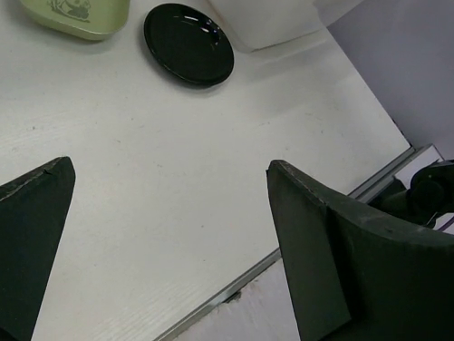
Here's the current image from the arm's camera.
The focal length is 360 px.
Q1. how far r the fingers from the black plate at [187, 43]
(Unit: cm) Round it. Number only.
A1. 41

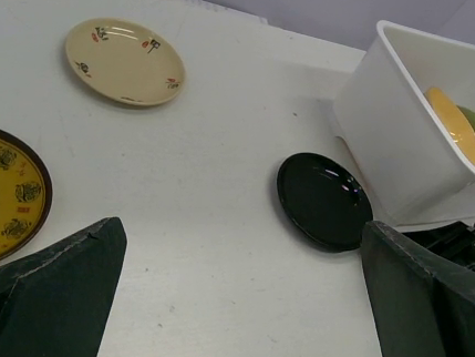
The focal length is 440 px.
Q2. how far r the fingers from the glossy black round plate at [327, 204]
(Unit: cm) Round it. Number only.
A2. 45

